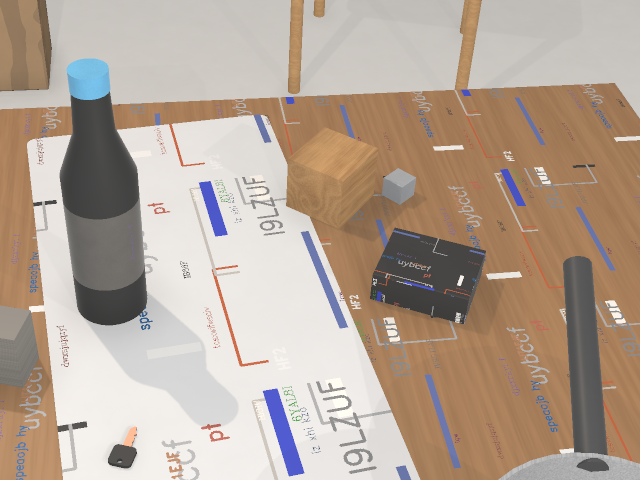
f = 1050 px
> So how far away from us is the cube near x=398, y=186 in this picture, in inches? Just the number.
40.1
> How far from the camera would you say pixel x=73, y=34 is, in inches? Just the number.
101.3
> Which is the more faraway one, pixel x=384, y=187 or the bottle near x=101, y=204?
pixel x=384, y=187
> Can you tell how far the box near x=428, y=275 is from the camera, in inches? Just the number.
35.7
